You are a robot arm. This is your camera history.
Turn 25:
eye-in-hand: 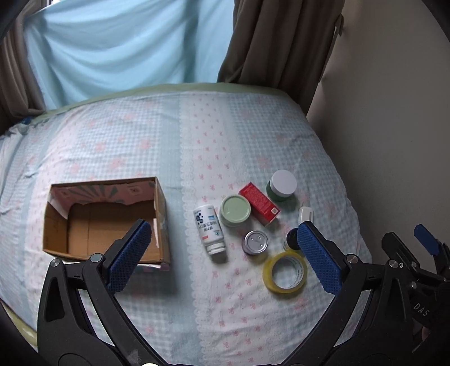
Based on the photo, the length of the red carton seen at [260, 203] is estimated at 104 millimetres.
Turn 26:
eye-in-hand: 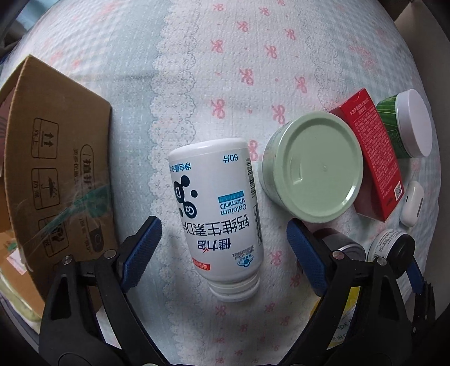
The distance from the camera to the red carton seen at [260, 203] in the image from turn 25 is 389 millimetres.
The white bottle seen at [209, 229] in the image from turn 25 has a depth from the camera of 339 millimetres.
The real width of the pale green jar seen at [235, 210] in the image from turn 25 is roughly 70 millimetres.
